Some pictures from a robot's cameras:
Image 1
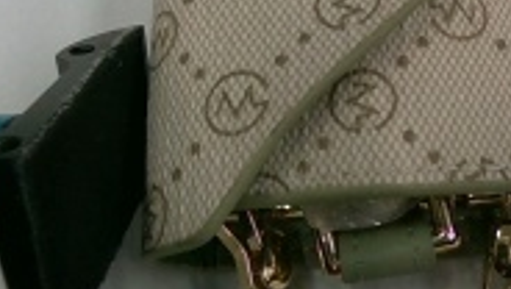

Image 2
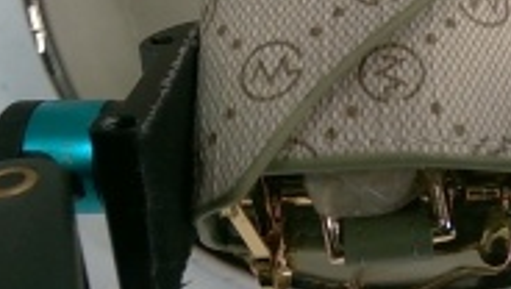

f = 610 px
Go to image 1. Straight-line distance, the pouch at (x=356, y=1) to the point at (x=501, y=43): 2.1cm.
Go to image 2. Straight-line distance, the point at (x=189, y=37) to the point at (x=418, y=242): 4.9cm.
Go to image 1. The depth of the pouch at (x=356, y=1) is 7.2cm.
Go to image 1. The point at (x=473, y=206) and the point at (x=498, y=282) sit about 1.4cm from each other.
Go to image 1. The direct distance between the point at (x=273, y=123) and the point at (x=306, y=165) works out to 0.7cm.
